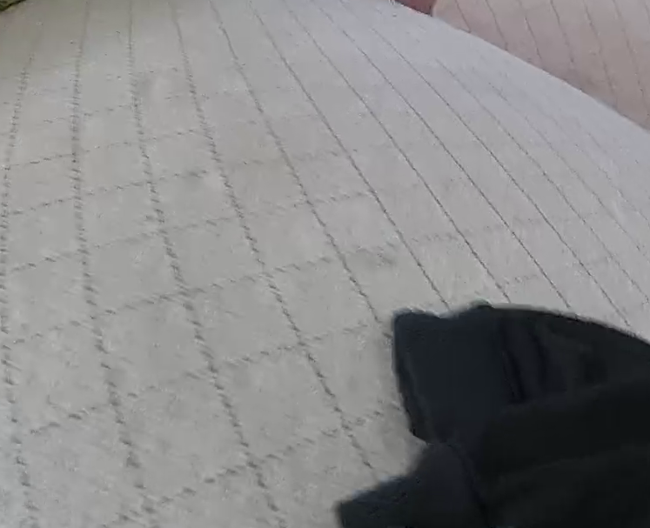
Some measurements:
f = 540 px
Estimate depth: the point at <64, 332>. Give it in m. Estimated at 0.160 meters.
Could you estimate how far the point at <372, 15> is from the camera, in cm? Estimated at 47.5 centimeters.
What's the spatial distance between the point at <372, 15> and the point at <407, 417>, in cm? 42.2 centimeters or so.
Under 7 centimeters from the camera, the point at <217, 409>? no
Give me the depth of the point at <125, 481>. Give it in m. Around 0.129 meters.
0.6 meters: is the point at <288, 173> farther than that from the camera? no
